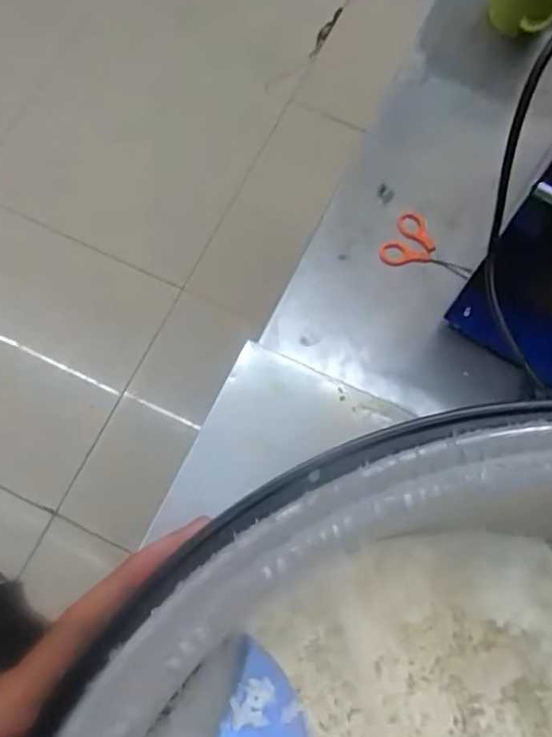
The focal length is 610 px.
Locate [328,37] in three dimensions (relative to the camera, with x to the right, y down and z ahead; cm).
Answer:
(12.7, -83.7, 178.1)

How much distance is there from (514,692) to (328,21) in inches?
71.98

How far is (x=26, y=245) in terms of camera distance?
5.329ft

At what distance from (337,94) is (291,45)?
174mm

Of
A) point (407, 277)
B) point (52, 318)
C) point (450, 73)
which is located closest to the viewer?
point (407, 277)

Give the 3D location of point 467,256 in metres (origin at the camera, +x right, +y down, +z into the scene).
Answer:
(0.175, -0.096, 0.605)

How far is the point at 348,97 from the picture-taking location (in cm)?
184.8

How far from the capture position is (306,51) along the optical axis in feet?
5.906

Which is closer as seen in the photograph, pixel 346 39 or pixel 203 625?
pixel 203 625

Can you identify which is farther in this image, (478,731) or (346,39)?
(346,39)

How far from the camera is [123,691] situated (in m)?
0.152

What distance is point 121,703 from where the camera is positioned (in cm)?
15.1

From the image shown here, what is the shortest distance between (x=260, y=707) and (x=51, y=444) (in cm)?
139.6

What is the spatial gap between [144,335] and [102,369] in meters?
0.172

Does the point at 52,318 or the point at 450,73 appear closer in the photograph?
the point at 450,73

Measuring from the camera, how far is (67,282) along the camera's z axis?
5.453ft

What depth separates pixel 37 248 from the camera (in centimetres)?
162.3

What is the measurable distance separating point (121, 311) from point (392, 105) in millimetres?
1158

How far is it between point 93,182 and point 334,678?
173.6 cm

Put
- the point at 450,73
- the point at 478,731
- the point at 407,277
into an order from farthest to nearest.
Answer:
the point at 450,73, the point at 407,277, the point at 478,731

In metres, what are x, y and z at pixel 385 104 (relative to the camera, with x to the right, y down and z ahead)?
(0.109, -0.261, 0.691)

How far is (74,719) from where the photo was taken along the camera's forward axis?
5.75 inches

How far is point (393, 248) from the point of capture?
0.606 metres
